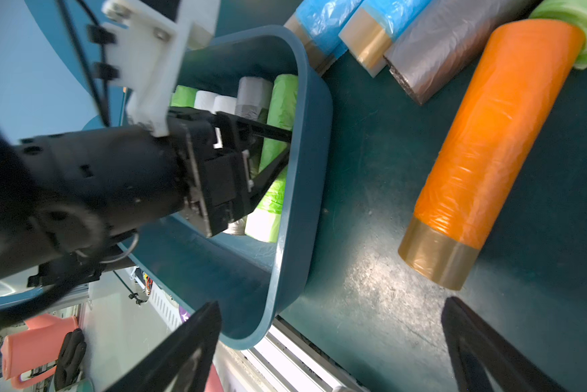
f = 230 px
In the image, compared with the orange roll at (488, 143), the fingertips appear lower.
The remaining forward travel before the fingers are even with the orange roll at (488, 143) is 64 millimeters.
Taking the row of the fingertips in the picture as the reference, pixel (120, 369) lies below it.
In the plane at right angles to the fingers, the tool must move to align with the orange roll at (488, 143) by 89 millimeters to the right and 52 millimeters up.
